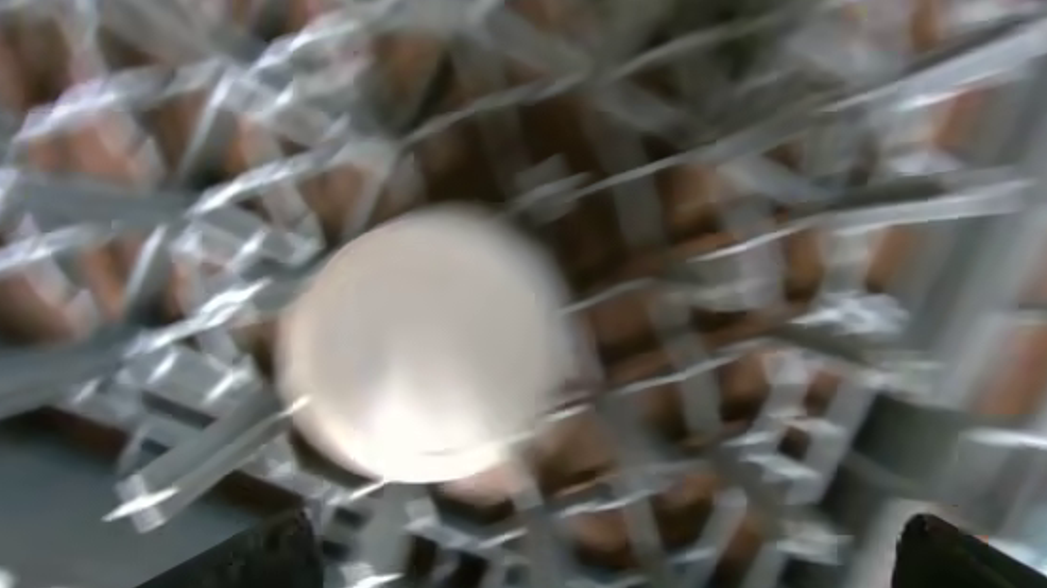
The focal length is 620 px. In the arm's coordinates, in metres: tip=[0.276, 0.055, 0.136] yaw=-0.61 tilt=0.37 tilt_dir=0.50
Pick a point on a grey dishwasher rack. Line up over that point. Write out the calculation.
Grey dishwasher rack: at (785, 216)
Where the gripper would land: (533, 373)
Error right in the picture: about 0.097 m
Error up in the picture: about 0.062 m
Picture right, in the arm's axes = (cos(yaw), sin(yaw)) = (cos(-0.61), sin(-0.61)) = (0.820, -0.573)
Picture up, in the arm's axes = (-sin(yaw), cos(yaw)) = (0.573, 0.820)
Move = error right * picture right + error up * picture up = 0.097 * (0.820, -0.573) + 0.062 * (0.573, 0.820) = (0.115, -0.005) m
Goal = tip + move = (0.276, 0.055) + (0.115, -0.005) = (0.391, 0.050) m
Distance to move = sqrt(0.115^2 + (-0.005)^2) = 0.115 m
Lined up before moving (within 0.02 m)? 0.115 >= 0.02, so no
